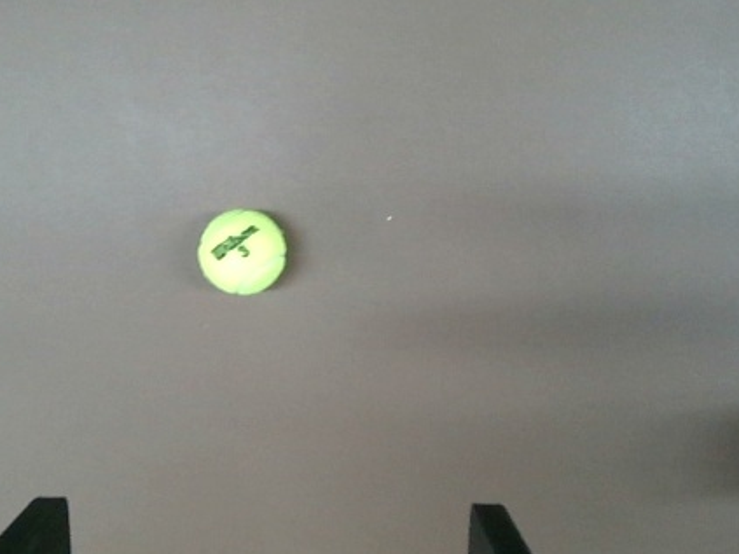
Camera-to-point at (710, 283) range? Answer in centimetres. ~59.0 cm
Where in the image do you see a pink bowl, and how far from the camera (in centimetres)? pink bowl not visible
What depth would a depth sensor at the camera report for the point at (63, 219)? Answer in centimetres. ~56.6 cm
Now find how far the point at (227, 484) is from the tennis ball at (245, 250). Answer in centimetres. ~23.2 cm
